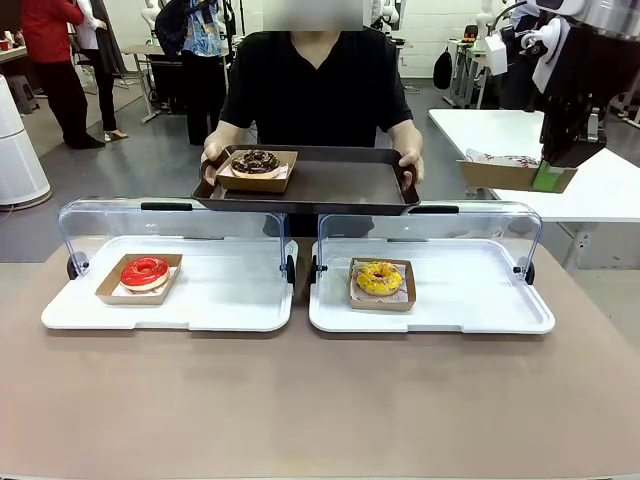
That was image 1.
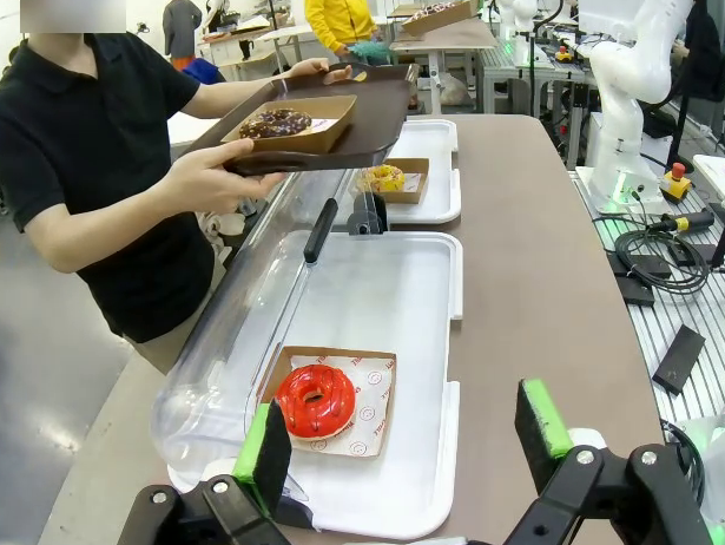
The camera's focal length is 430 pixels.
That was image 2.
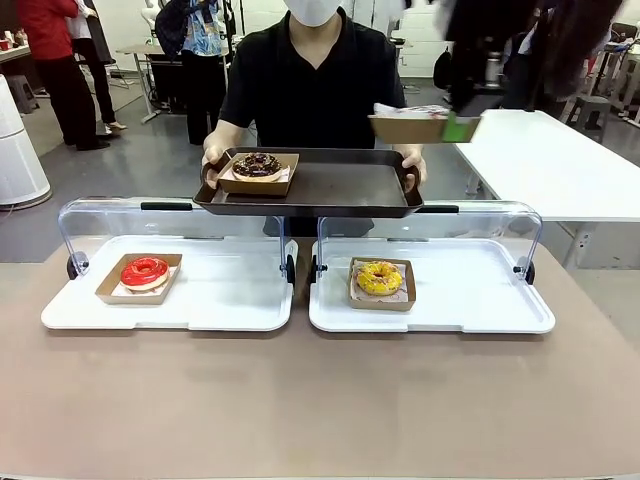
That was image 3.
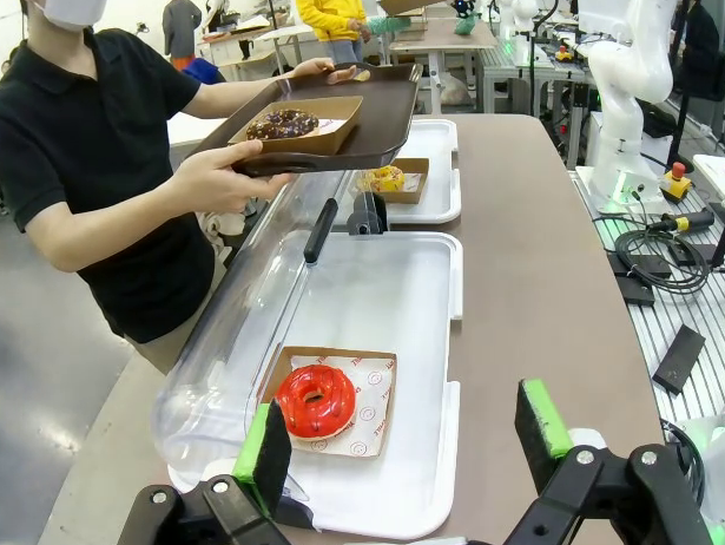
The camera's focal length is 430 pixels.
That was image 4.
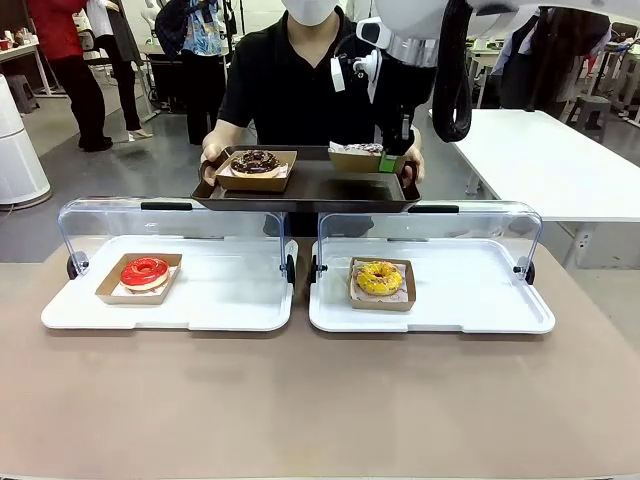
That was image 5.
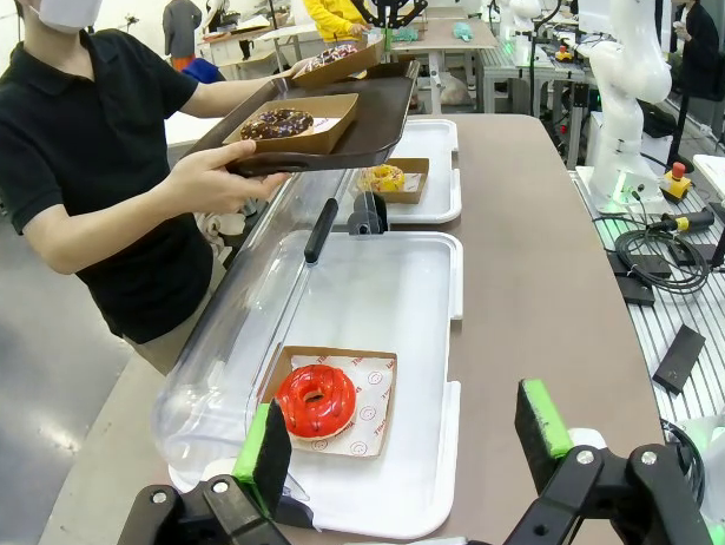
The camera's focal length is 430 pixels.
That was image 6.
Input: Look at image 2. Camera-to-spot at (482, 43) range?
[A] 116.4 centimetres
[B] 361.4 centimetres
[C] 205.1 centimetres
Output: [C] 205.1 centimetres
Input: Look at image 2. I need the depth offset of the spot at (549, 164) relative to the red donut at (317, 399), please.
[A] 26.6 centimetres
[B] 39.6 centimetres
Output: [B] 39.6 centimetres
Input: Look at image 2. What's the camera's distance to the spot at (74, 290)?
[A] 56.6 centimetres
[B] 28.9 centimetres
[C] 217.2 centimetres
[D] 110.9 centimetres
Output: [C] 217.2 centimetres
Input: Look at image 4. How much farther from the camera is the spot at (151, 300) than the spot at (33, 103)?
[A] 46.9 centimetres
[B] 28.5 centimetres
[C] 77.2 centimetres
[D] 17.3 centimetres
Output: [B] 28.5 centimetres
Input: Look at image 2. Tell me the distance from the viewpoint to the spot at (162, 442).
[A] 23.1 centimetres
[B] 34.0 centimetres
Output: [B] 34.0 centimetres
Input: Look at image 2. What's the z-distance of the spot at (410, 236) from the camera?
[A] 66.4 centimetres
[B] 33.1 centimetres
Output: [A] 66.4 centimetres
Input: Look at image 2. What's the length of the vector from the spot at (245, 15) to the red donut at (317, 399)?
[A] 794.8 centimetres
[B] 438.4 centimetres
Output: [B] 438.4 centimetres
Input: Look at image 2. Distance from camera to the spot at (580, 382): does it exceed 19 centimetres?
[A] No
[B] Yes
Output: [B] Yes
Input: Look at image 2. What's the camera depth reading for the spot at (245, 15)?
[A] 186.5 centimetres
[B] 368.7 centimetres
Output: [B] 368.7 centimetres
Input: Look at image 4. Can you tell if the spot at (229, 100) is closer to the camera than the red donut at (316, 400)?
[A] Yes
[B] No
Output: [B] No
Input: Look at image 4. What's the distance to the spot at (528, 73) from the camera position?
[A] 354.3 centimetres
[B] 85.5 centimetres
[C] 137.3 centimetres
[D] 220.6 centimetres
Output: [D] 220.6 centimetres
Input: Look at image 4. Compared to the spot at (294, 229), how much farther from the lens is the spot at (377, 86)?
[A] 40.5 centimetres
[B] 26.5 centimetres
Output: [B] 26.5 centimetres
